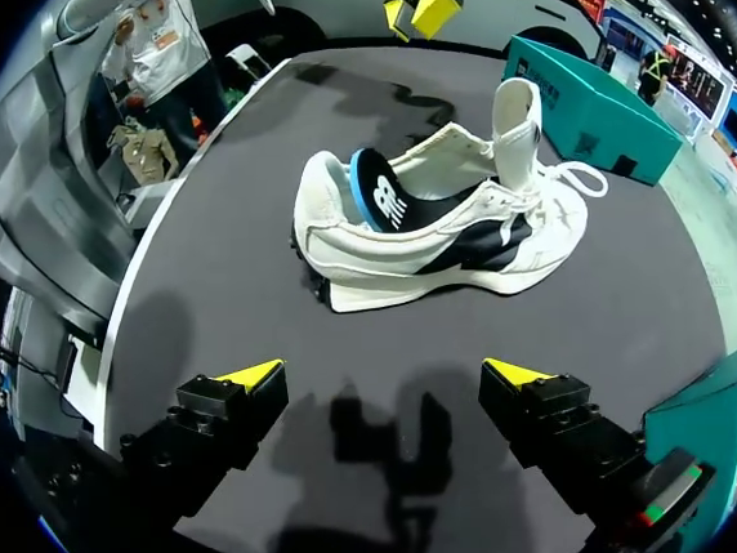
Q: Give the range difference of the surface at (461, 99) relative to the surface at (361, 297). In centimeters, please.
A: 20.8 centimeters
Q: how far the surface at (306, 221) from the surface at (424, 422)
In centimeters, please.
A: 16.8 centimeters
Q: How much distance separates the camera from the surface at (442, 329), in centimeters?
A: 22.0 centimeters
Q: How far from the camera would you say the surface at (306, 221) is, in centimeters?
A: 16.4 centimeters
